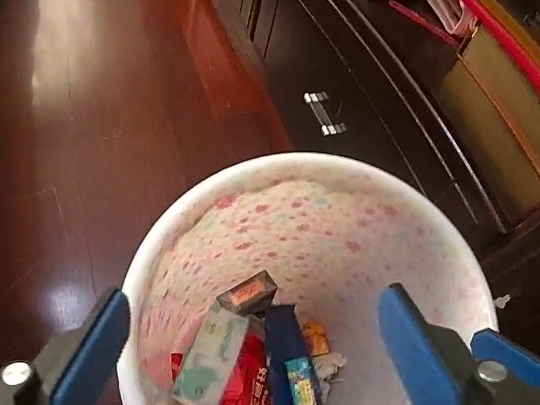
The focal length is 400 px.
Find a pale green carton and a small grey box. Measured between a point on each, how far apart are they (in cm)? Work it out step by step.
Pale green carton: at (212, 355), depth ≈ 34.2 cm
Small grey box: at (251, 291), depth ≈ 36.7 cm
Gap across the image ≈ 6.5 cm
Depth gap = 36.7 − 34.2 = 2.5 cm
Total distance = √(gap across the image² + depth gap²) = √(6.5² + 2.5²) = 7.0 cm
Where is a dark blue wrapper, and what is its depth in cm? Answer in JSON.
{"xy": [286, 351], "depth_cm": 37.5}
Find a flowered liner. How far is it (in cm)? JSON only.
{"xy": [313, 169], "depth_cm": 25.0}
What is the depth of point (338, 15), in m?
0.506
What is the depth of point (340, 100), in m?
0.561
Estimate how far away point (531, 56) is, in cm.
32.4
